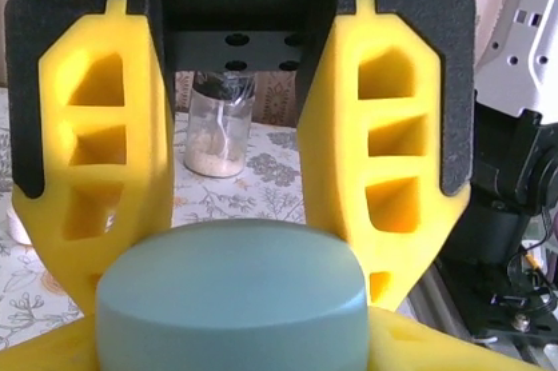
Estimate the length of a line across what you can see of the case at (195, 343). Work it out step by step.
Physical size ≈ 3.6 cm
Edge pixels: (98, 343), (367, 343)
Size in pixels = 367 - 98 = 269 px
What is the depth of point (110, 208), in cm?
10.6
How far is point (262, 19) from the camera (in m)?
0.134
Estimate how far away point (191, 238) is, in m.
0.086
